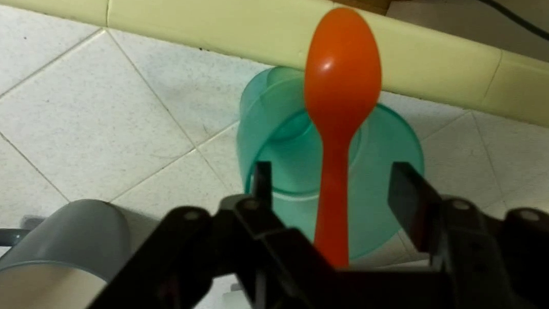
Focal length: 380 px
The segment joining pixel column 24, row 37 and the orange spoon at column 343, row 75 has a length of 0.219 m.
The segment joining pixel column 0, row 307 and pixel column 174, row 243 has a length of 0.214 m.
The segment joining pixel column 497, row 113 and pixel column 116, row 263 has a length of 0.336 m.
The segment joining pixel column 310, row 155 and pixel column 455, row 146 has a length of 0.160 m.
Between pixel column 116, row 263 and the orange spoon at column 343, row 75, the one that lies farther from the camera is pixel column 116, row 263.
